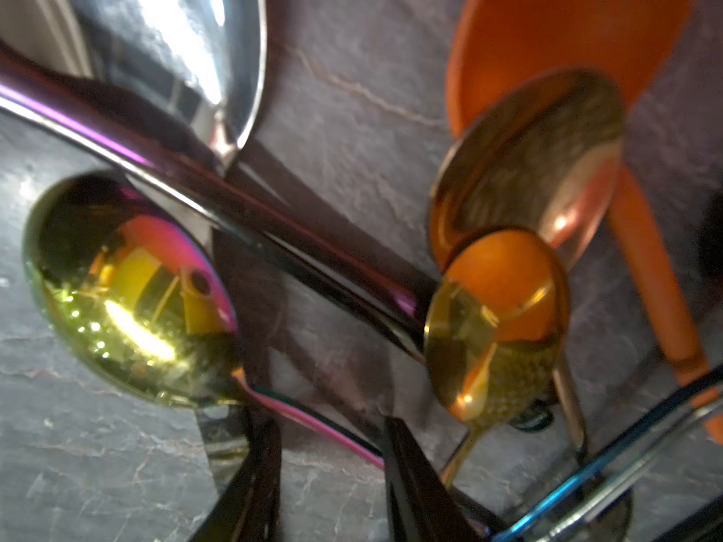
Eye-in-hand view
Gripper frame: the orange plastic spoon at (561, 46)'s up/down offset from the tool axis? 0.097 m up
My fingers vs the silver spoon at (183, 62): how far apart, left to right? 0.029 m to the left
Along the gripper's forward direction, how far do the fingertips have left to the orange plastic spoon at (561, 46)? ~0.008 m
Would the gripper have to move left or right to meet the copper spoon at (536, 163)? Right
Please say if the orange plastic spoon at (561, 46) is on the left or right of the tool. Right
